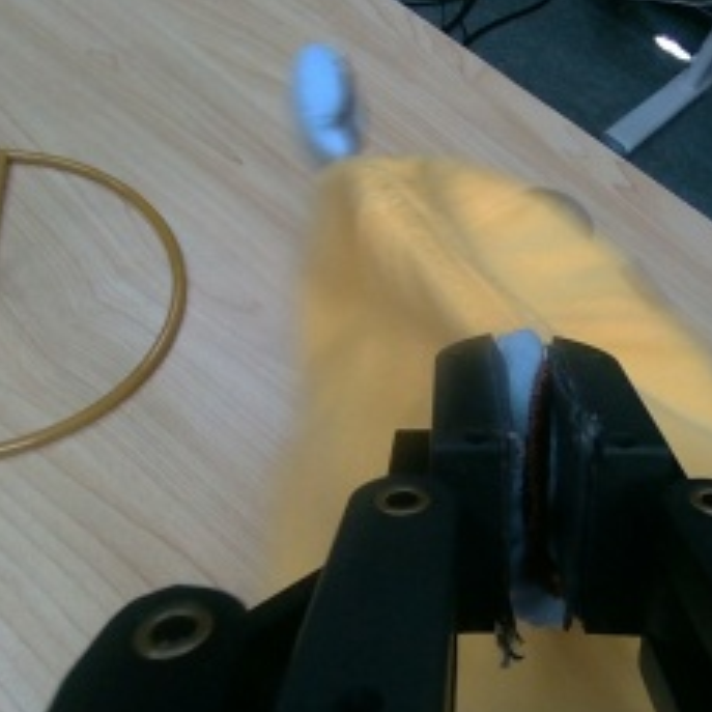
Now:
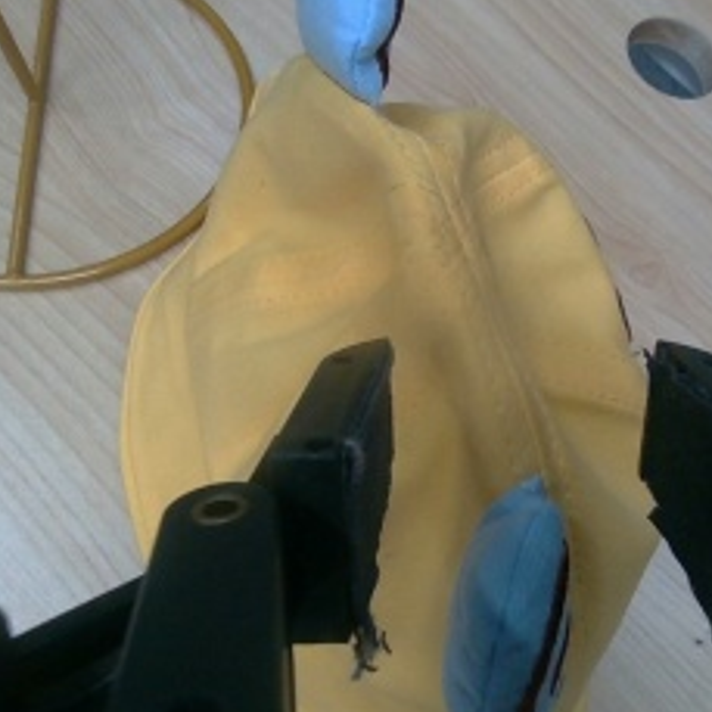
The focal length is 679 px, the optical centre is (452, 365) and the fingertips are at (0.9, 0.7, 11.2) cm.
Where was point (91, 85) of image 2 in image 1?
[32, 271]
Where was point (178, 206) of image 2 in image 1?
[113, 375]
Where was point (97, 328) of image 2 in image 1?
[32, 495]
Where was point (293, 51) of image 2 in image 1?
[221, 230]
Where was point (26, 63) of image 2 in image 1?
out of view
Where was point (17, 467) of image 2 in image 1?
out of view
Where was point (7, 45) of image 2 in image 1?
out of view
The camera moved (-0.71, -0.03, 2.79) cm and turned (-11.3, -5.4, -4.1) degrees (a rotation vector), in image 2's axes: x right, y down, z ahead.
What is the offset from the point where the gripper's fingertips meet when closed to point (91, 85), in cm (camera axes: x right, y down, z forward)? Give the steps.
Match in image 1: (32, 271)
Lens distortion: small, but there's too little parallax to triangulate reliably
Depth ≈ 26.7 cm
Right of the camera ≈ -14.4 cm
Down from the camera ≈ -11.2 cm
From the fingertips = (right, down, depth) - fingertips = (-14.4, -11.2, 26.7) - (0.9, 0.7, 11.2) = (-15.3, -11.9, 15.5) cm
Is that point where the fingertips would close? no
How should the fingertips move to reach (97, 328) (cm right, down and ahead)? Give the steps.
Match in image 1: (32, 495)
Lens distortion: small, but there's too little parallax to triangulate reliably
Depth ≈ 23.8 cm
Right of the camera = (x - centre x) * depth / focal length = (97 - 452) * 23.8 / 679 = -12.4 cm
Down from the camera = (y - centre y) * depth / focal length = (328 - 365) * 23.8 / 679 = -1.3 cm
From the fingertips = (right, down, depth) - fingertips = (-12.4, -1.3, 23.8) - (0.9, 0.7, 11.2) = (-13.3, -2.0, 12.6) cm
Is that point where the fingertips would close? no
